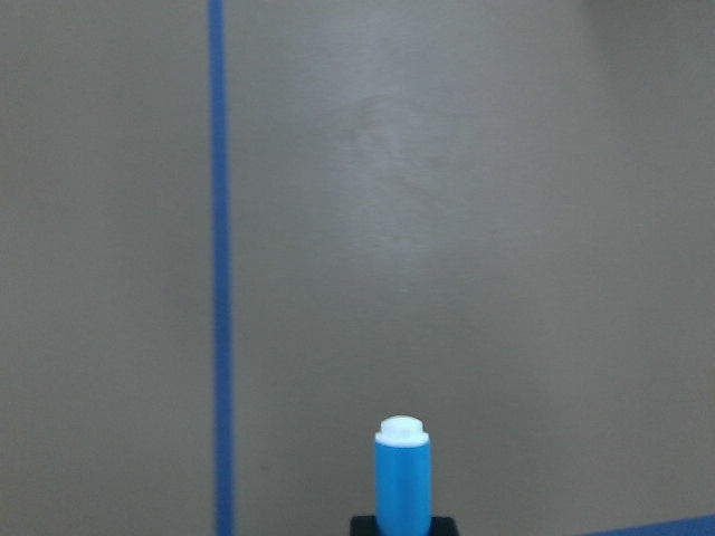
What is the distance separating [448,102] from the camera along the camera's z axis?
1.089 feet

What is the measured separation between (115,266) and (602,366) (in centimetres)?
28.2

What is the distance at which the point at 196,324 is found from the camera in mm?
289

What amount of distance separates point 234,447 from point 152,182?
0.539 ft

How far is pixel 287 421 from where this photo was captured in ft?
0.901

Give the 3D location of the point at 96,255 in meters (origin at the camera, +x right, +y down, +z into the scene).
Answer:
(-0.153, -0.006, 0.301)

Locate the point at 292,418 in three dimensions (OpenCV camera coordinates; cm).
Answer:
(-3.5, 8.1, 27.5)

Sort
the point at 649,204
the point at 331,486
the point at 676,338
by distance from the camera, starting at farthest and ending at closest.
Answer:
the point at 649,204 > the point at 676,338 > the point at 331,486

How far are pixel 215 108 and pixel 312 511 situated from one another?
245 mm

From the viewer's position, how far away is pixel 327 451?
27.1cm

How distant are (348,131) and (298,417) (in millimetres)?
175

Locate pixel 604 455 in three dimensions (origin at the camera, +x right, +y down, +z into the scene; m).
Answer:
(0.130, 0.100, 0.271)

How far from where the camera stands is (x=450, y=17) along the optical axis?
13.81 inches

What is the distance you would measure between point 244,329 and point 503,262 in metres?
0.154

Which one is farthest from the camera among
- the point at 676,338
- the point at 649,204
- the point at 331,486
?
the point at 649,204

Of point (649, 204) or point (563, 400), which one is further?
point (649, 204)

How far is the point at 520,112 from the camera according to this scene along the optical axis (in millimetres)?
330

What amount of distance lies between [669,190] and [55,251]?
0.371 m

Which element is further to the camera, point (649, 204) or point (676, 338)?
point (649, 204)

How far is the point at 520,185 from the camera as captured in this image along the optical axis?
1.034 feet

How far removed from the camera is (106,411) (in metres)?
0.276

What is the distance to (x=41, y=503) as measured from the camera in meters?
0.262

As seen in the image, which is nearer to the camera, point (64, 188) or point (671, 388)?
point (671, 388)
